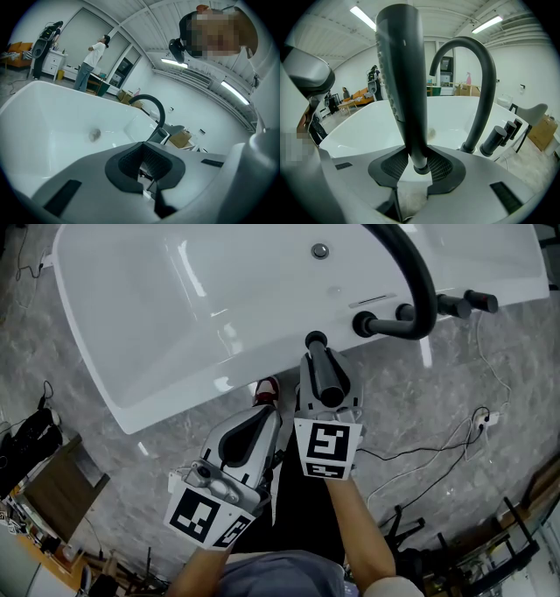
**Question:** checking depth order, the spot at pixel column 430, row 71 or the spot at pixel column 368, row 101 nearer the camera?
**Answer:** The spot at pixel column 430, row 71

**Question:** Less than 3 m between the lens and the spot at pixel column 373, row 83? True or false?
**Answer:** True

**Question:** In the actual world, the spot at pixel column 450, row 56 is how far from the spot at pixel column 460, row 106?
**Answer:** 3.01 m

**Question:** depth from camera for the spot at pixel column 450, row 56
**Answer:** 2.31 m

